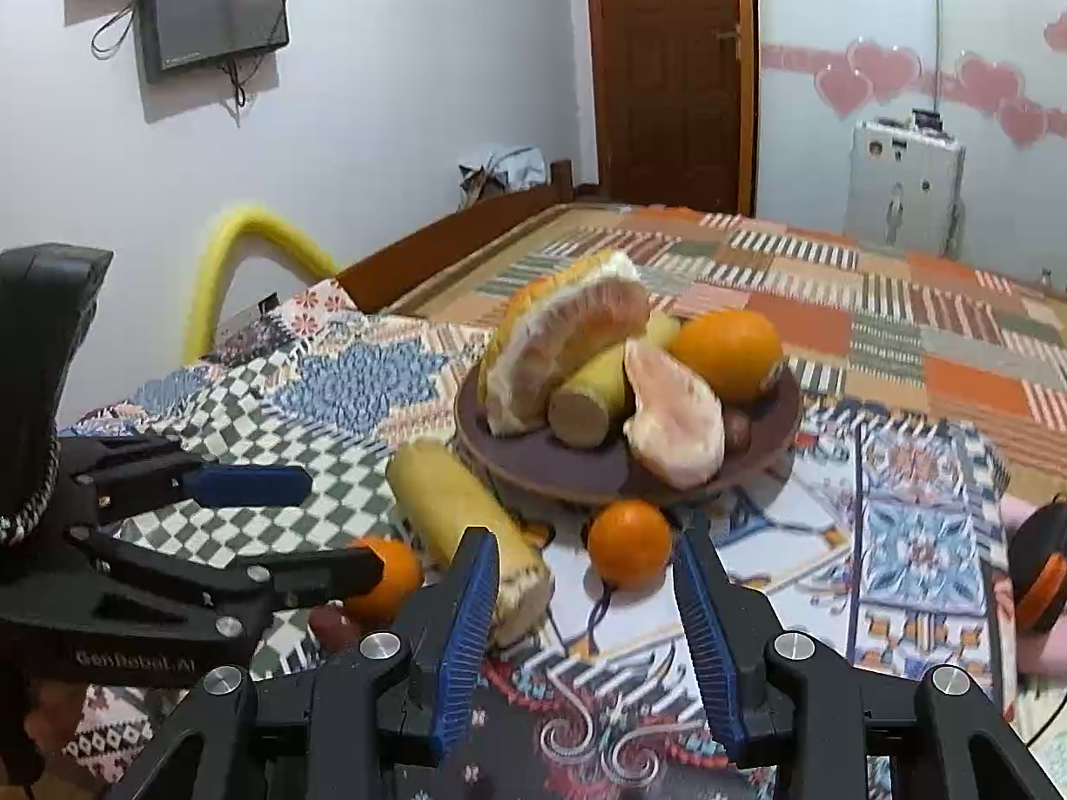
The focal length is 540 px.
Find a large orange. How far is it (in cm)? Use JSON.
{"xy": [734, 350], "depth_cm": 27.6}
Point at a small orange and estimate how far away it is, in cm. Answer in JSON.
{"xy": [628, 538], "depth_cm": 20.4}
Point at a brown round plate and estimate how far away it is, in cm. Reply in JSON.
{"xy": [536, 463], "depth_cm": 26.8}
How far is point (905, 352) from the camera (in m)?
0.715
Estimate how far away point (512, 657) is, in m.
0.191
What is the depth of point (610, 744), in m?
0.160
